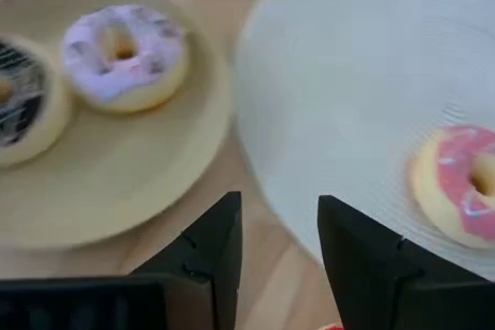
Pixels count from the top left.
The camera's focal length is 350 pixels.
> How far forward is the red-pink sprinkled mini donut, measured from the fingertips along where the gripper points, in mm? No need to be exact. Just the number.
118
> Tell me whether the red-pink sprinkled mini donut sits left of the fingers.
No.
